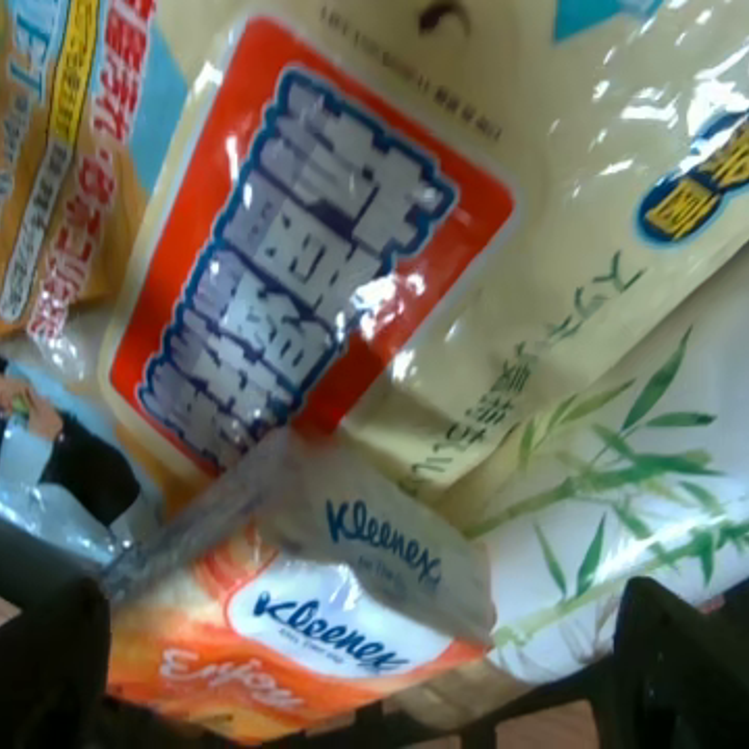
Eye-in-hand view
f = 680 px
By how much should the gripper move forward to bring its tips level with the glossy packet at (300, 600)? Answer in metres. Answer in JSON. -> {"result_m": 0.008}
